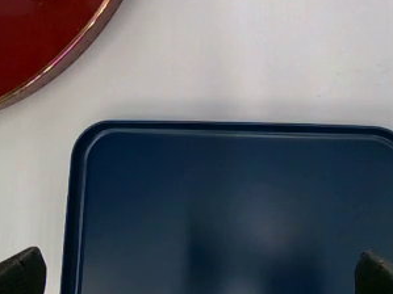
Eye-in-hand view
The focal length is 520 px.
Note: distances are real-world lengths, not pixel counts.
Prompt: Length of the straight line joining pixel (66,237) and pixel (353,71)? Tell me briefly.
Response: The estimated distance from pixel (353,71) to pixel (66,237) is 18.5 cm.

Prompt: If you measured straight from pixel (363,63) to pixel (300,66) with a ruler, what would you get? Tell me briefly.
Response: The Euclidean distance from pixel (363,63) to pixel (300,66) measures 3.3 cm.

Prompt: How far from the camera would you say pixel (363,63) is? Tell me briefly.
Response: Judging by eye, pixel (363,63) is 27.7 cm from the camera.

